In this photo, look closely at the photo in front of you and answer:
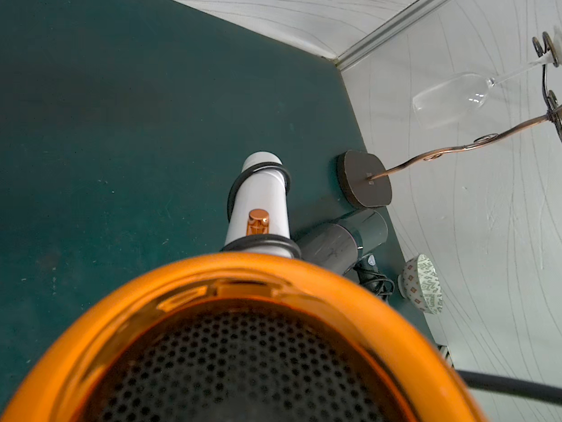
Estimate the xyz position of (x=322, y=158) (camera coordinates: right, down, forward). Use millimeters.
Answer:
(76, -97, 608)

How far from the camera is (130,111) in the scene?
313mm

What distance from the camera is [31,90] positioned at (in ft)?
0.793

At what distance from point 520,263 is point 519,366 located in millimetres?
213

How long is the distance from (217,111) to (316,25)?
36.4 centimetres

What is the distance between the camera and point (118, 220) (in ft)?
0.907

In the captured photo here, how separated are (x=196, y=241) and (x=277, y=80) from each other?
0.353 meters

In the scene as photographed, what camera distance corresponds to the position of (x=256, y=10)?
0.518m

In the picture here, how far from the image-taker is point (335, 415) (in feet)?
0.205

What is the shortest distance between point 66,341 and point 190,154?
12.76 inches

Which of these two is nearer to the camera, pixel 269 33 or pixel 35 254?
pixel 35 254

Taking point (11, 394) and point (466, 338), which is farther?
point (466, 338)

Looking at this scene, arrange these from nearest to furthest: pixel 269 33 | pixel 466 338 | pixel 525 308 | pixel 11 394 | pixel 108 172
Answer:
pixel 11 394 < pixel 108 172 < pixel 269 33 < pixel 525 308 < pixel 466 338

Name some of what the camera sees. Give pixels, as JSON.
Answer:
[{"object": "handle", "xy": [260, 202]}]

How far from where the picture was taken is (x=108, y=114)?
0.960ft

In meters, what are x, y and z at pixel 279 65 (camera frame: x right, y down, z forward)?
(-0.007, -0.264, 0.582)

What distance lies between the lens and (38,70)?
0.250 metres

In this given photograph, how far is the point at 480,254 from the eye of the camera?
0.751 m
